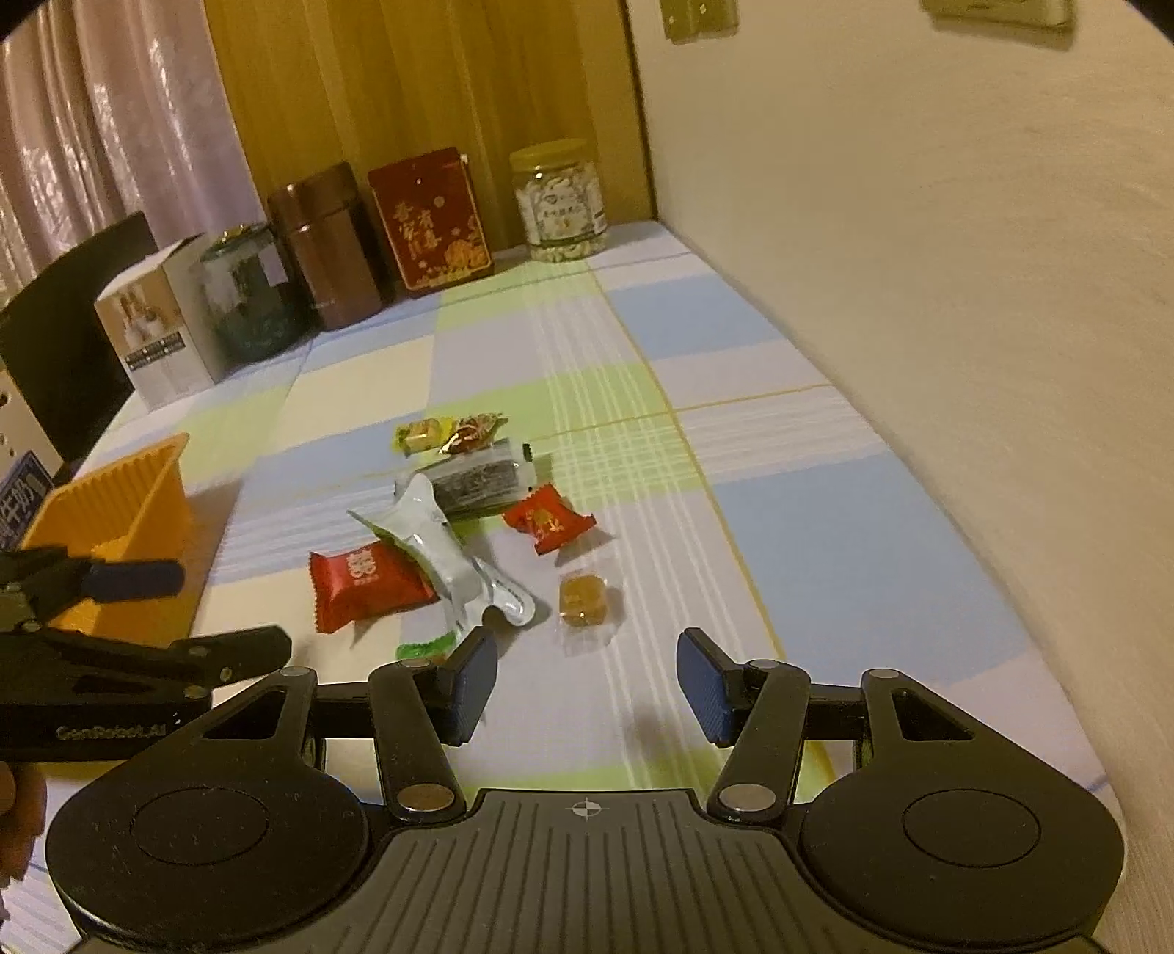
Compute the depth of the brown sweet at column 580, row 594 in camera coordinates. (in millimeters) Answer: About 252 mm
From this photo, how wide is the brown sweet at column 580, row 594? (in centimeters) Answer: About 2.2 cm
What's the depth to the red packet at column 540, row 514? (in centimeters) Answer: About 28.4 cm
